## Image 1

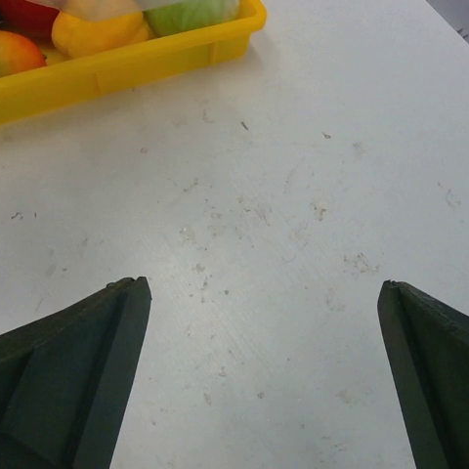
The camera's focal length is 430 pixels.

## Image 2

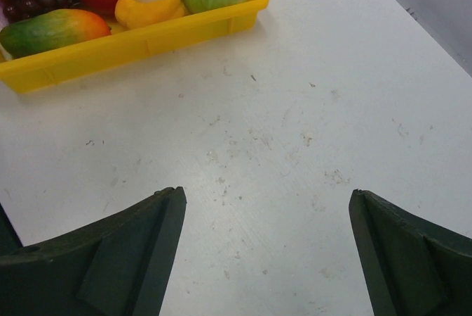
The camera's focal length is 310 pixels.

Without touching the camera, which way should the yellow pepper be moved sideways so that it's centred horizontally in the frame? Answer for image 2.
Right
